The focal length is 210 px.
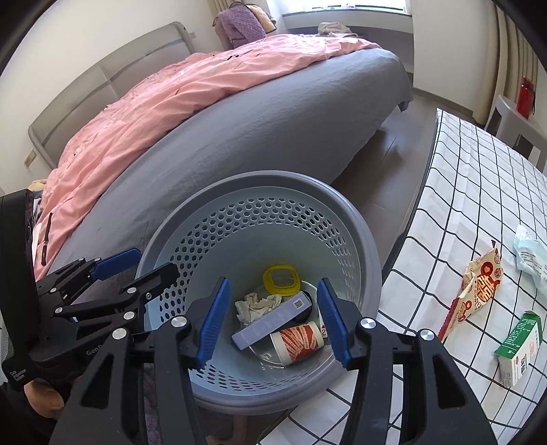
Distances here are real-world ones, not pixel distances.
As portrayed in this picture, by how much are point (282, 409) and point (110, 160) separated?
49.5 cm

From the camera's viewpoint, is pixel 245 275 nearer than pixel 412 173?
Yes

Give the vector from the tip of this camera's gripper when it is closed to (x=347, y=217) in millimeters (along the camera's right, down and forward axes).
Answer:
(69, -47, 62)

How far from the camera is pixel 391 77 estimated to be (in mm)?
576

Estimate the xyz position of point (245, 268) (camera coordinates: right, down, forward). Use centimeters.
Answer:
(-5.2, 7.3, 38.3)

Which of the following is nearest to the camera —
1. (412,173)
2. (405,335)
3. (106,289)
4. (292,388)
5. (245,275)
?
(405,335)

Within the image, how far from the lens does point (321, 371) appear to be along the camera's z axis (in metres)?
0.119

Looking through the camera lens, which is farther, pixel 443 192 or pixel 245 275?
pixel 245 275

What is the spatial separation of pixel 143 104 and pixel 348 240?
0.636m

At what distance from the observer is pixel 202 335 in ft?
0.242

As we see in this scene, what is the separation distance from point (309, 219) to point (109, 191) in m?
0.377

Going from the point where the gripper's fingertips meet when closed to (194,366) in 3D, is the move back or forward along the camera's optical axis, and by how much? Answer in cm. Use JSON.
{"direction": "back", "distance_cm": 6.7}

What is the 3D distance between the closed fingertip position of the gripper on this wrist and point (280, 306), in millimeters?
234

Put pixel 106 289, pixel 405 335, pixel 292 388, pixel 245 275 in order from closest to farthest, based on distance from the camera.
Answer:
1. pixel 405 335
2. pixel 292 388
3. pixel 106 289
4. pixel 245 275

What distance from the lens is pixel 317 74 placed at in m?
0.423

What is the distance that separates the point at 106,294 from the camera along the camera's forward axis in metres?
0.238

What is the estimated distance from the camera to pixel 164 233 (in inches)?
9.75

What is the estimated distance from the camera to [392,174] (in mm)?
823

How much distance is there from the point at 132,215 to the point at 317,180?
0.901 feet

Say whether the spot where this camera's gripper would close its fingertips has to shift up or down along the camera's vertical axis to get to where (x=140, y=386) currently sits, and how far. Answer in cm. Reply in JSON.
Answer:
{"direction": "down", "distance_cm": 2.6}

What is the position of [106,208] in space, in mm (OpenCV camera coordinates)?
(-306, -37, 292)

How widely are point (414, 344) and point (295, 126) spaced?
15.74 inches

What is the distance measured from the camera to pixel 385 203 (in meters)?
0.751

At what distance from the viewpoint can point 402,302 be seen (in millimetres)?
150

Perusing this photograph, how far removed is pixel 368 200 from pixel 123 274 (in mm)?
820

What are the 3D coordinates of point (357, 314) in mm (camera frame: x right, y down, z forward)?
(38, 39, 86)

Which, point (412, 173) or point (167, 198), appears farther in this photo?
point (412, 173)
